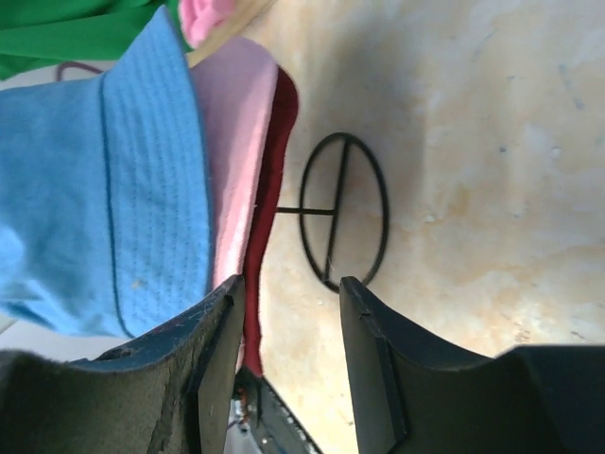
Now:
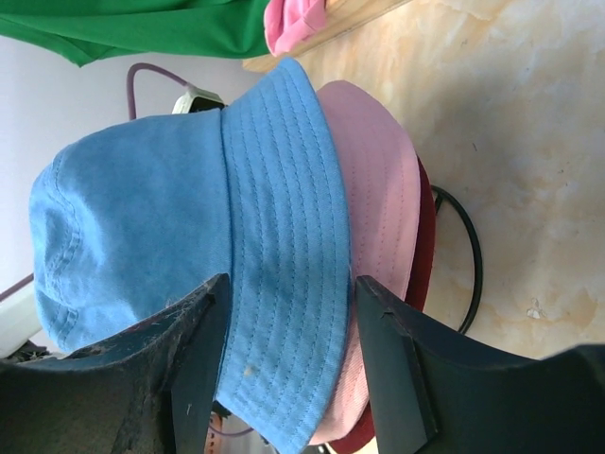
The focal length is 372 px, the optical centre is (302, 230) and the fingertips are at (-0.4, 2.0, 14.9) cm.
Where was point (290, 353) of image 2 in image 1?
[170, 258]
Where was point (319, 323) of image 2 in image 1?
[190, 223]
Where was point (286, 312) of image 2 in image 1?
[161, 220]
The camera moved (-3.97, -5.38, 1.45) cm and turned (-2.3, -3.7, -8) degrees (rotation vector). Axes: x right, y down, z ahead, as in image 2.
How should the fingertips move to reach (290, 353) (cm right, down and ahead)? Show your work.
Same point in image 1: (170, 258)
Lens distortion: small
Without the rotation = (170, 258) rotated by (2.3, 3.7, 8) degrees = (195, 226)
Parallax in y = 226 - 353 = -127 px
Pixels from centre = 226 - 230 = -4 px
Depth = (focal length * move down - pixels from centre * move ahead) / parallax = (372 * (-5.38) - (-4) * 1.45) / (-127) = (-2001.36 - (-5.8)) / (-127) = -1995.56 / (-127) = 15.7 cm
Right of the camera = (x - centre x) * depth / focal length = (290 - 302) * 15.7 / 372 = -0.5 cm
Down from the camera = (y - centre y) * depth / focal length = (353 - 230) * 15.7 / 372 = 5.2 cm
Offset = (right, down, depth) - fingertips = (-0.5, 5.2, 15.7) - (-0.4, 2.0, 14.9) = (-0.1, 3.2, 0.8) cm
Between the fingers? no
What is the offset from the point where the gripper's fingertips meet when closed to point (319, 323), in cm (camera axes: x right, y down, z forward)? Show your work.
Same point in image 1: (190, 223)
Lens distortion: small
Without the rotation = (190, 223) rotated by (2.3, 3.7, 8) degrees = (218, 195)
Parallax in y = 195 - 323 = -128 px
Pixels from centre = 195 - 230 = -35 px
Depth = (focal length * move down - pixels from centre * move ahead) / parallax = (372 * (-5.38) - (-35) * 1.45) / (-128) = (-2001.36 - (-50.75)) / (-128) = -1950.61 / (-128) = 15.2 cm
Right of the camera = (x - centre x) * depth / focal length = (319 - 302) * 15.2 / 372 = 0.7 cm
Down from the camera = (y - centre y) * depth / focal length = (323 - 230) * 15.2 / 372 = 3.8 cm
Offset = (right, down, depth) - fingertips = (0.7, 3.8, 15.2) - (-0.4, 2.0, 14.9) = (1.1, 1.8, 0.3) cm
Between the fingers? maybe
